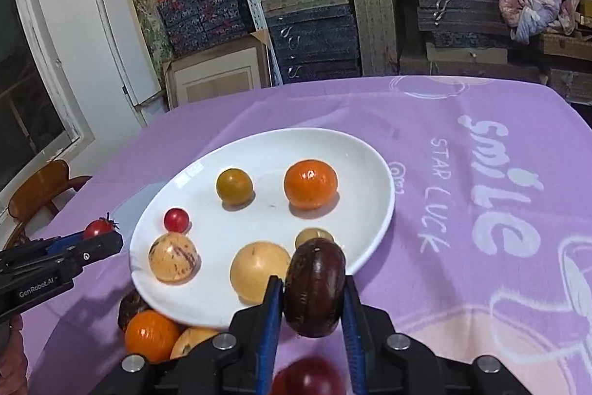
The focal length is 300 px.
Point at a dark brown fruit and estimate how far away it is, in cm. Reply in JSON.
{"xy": [315, 278], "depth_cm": 11.0}
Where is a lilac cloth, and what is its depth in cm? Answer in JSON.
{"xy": [521, 250], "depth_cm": 20.0}
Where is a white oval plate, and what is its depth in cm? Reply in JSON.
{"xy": [358, 219], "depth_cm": 25.2}
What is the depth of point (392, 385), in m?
0.065
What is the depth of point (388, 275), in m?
0.218
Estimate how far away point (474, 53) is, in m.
0.937
